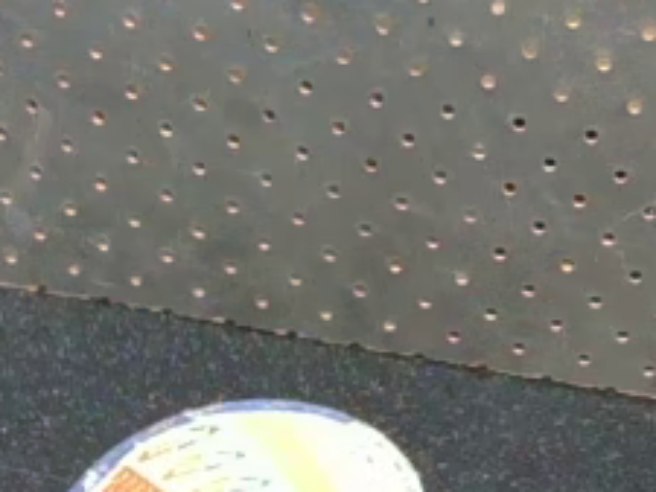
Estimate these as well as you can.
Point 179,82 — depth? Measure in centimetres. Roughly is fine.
The depth of point 179,82 is 37 centimetres.
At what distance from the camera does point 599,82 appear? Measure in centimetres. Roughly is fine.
From the viewpoint of this photo, point 599,82 is 32 centimetres away.
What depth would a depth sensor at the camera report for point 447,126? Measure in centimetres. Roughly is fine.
In camera coordinates, point 447,126 has a depth of 34 centimetres.
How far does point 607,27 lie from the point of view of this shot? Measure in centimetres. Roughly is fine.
Measured from the camera, point 607,27 is 31 centimetres away.
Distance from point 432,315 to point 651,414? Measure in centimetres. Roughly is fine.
The actual distance between point 651,414 and point 432,315 is close to 9 centimetres.
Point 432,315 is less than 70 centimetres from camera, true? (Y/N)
Y.
